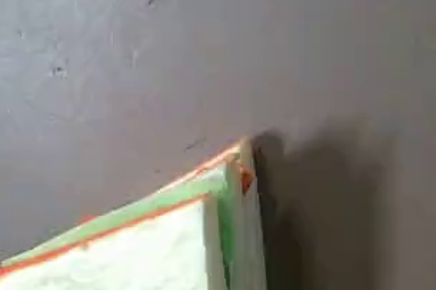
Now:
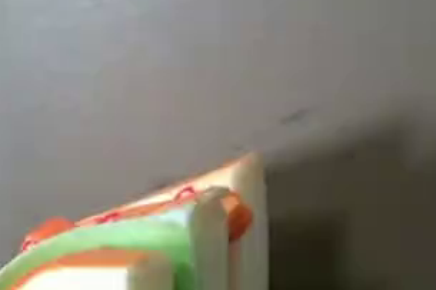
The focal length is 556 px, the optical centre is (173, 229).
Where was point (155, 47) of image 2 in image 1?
[96, 103]
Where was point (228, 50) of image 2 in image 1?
[145, 103]
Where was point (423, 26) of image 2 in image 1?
[262, 81]
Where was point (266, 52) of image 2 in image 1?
[170, 102]
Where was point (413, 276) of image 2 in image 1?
[281, 250]
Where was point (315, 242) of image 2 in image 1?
hidden
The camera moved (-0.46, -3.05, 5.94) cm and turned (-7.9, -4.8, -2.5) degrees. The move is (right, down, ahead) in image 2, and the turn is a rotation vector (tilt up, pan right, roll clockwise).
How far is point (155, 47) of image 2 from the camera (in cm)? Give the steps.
In image 1: (96, 103)
Lens distortion: small
Corrected for the turn = (96, 103) rotated by (7.9, 4.8, 2.5) degrees = (148, 18)
Parallax in y = 18 - 47 = -29 px
Pixels from centre = 18 - 229 = -211 px
Depth = (focal length · move down - pixels from centre · move ahead) / parallax = (556 · (-3.05) - (-211) · 5.94) / (-29) = (-1695.8 - (-1253.34)) / (-29) = -442.46 / (-29) = 15.3 cm
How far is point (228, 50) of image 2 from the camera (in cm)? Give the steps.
In image 1: (145, 103)
Lens distortion: small
Corrected for the turn = (145, 103) rotated by (7.9, 4.8, 2.5) degrees = (199, 19)
Parallax in y = 19 - 50 = -31 px
Pixels from centre = 19 - 229 = -210 px
Depth = (focal length · move down - pixels from centre · move ahead) / parallax = (556 · (-3.05) - (-210) · 5.94) / (-31) = (-1695.8 - (-1247.4)) / (-31) = -448.4 / (-31) = 14.5 cm
